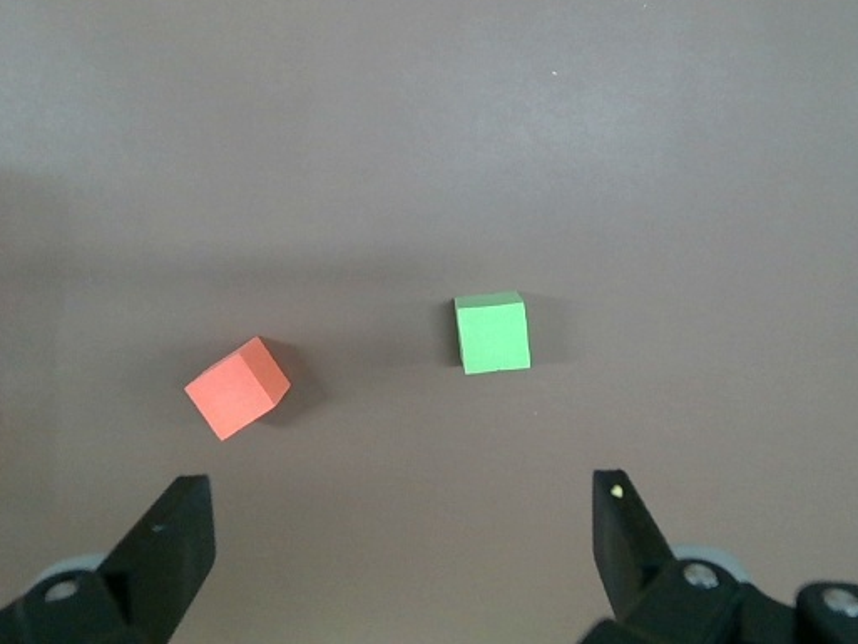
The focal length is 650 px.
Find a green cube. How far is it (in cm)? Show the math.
Pixel: (492, 333)
Edge pixels: (456, 337), (528, 329)
Size in pixels = √((528 - 456)² + (337 - 329)²) = 72 px
True size ≈ 6.3 cm
Depth = focal length × true size / size in pixels = 650 × 6.3 / 72 = 56.9 cm
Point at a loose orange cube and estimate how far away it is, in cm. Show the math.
Pixel: (236, 387)
Edge pixels: (203, 414), (277, 363)
Size in pixels = √((277 - 203)² + (414 - 363)²) = 90 px
True size ≈ 7.9 cm
Depth = focal length × true size / size in pixels = 650 × 7.9 / 90 = 57.1 cm
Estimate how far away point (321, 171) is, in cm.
61.0
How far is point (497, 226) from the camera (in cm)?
61.4
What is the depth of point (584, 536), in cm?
64.8
